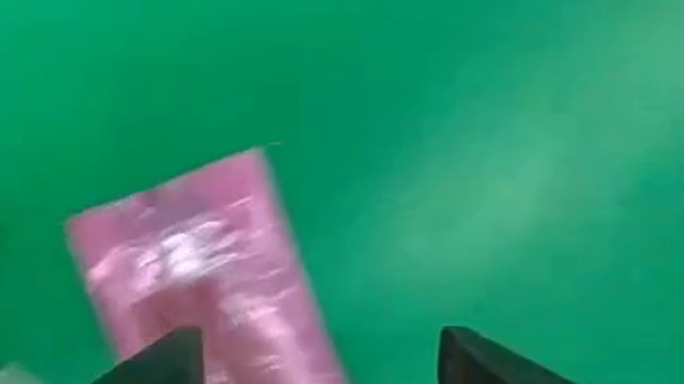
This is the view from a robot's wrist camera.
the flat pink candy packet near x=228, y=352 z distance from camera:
162mm
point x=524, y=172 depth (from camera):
178mm
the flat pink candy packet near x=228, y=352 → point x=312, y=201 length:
46mm
